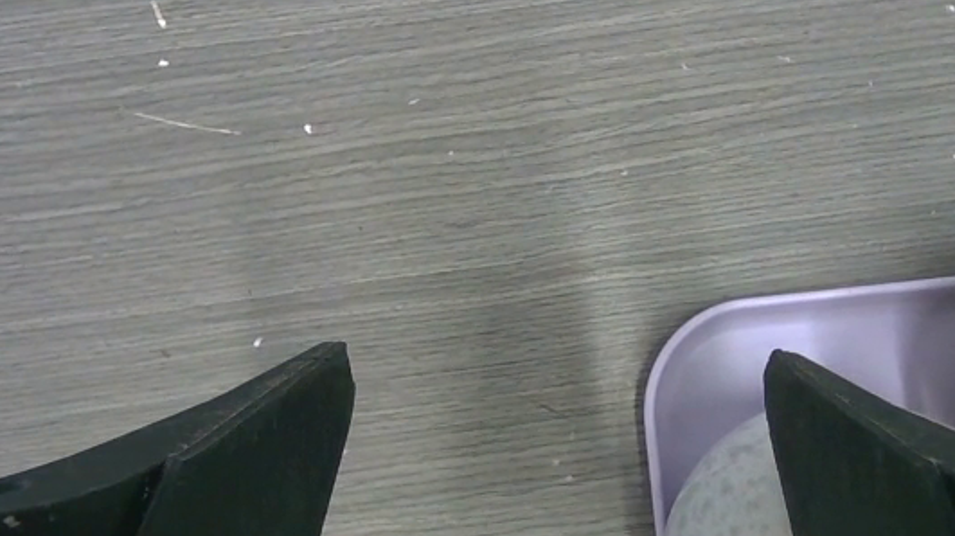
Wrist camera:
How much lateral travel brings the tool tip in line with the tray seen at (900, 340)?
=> 10.9 centimetres right.
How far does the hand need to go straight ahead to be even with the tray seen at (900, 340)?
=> 4.7 centimetres.
